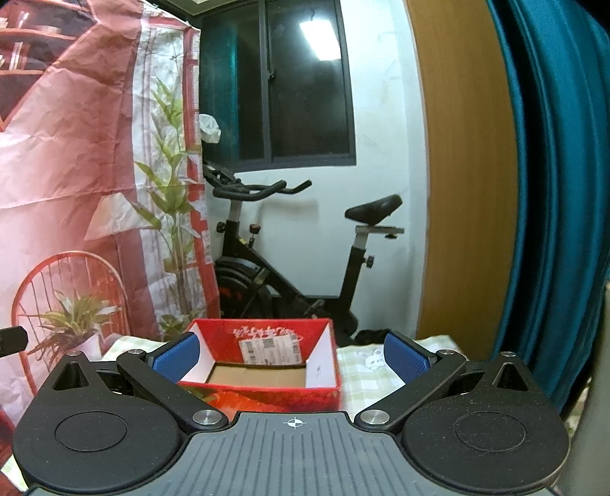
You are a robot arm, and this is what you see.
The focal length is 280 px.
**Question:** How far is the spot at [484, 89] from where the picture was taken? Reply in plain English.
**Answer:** Along the camera's viewing axis, the spot at [484, 89] is 57 cm out.

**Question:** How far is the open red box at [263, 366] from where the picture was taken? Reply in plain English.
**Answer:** Along the camera's viewing axis, the open red box at [263, 366] is 63 cm out.

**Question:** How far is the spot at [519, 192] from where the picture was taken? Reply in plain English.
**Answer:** Along the camera's viewing axis, the spot at [519, 192] is 61 cm out.

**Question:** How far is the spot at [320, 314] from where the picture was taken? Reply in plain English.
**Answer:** Along the camera's viewing axis, the spot at [320, 314] is 108 cm out.

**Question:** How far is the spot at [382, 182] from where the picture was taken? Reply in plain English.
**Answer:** Along the camera's viewing axis, the spot at [382, 182] is 133 cm out.

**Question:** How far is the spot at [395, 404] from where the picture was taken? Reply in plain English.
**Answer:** Along the camera's viewing axis, the spot at [395, 404] is 6 cm out.

